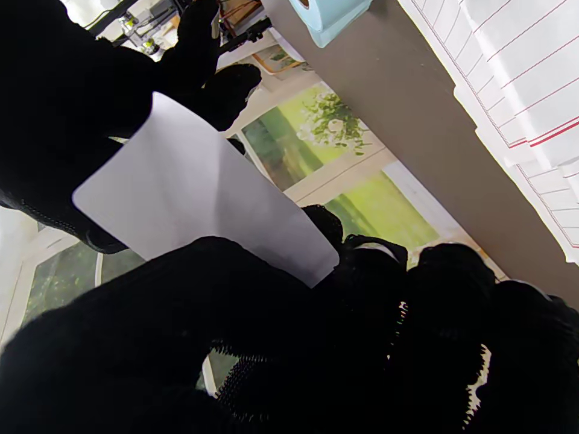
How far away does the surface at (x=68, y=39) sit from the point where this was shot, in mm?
Depth: 143 millimetres.
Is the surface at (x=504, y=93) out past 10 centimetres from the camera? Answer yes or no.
Yes
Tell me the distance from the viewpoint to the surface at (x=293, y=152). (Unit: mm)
I'd estimate 685 millimetres.
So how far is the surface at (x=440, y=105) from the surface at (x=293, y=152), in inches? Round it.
Best guess: 15 inches.
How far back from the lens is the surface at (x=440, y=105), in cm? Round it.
It's about 32 centimetres away.
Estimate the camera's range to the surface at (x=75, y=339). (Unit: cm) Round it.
The surface at (x=75, y=339) sits about 5 centimetres away.
